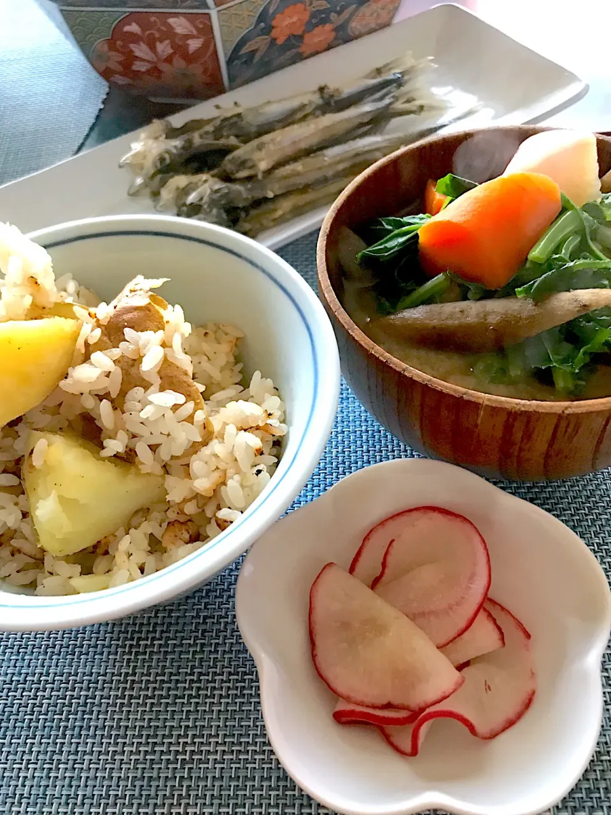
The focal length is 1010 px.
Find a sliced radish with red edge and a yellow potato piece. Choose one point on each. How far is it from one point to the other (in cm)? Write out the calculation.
Sliced radish with red edge: pixel (482, 691), depth ≈ 24.1 cm
Yellow potato piece: pixel (82, 494), depth ≈ 23.5 cm
Gap across the image ≈ 10.5 cm
Depth gap = 24.1 − 23.5 = 0.6 cm
Total distance = √(gap across the image² + depth gap²) = √(10.5² + 0.6²) = 10.5 cm
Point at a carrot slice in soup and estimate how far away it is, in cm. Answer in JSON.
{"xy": [489, 228], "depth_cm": 27.8}
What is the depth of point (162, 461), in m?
0.251
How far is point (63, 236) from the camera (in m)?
0.283
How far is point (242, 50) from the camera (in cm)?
41.6
